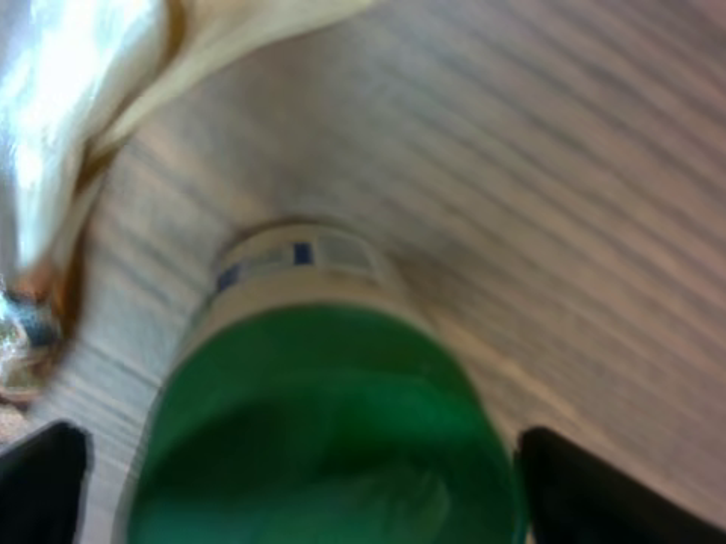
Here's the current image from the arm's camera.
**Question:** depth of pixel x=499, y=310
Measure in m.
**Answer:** 0.168

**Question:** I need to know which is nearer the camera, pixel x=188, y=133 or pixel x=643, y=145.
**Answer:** pixel x=188, y=133

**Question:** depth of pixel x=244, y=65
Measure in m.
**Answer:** 0.129

